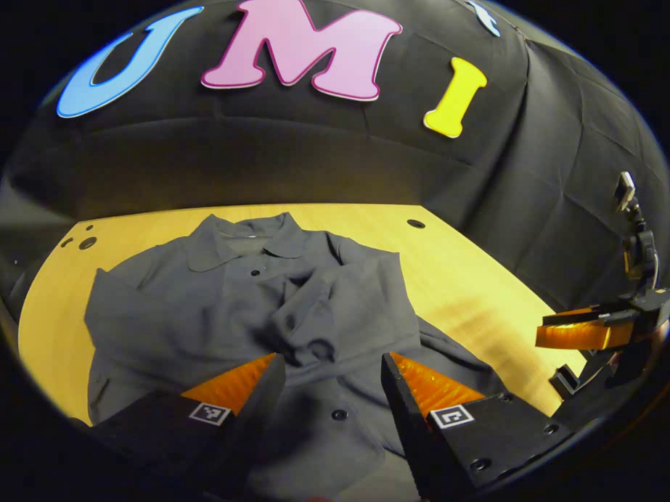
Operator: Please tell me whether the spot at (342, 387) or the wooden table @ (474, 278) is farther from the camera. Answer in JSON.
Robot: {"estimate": "wooden table @ (474, 278)"}
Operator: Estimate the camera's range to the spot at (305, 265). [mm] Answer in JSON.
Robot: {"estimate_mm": 383}
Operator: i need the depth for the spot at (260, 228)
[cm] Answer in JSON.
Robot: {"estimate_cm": 45.3}
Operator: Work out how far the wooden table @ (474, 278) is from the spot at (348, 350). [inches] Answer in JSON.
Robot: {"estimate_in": 13.0}
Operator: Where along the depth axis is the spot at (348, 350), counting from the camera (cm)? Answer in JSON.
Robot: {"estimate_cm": 21.7}
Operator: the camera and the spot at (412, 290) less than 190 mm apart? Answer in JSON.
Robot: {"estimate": false}
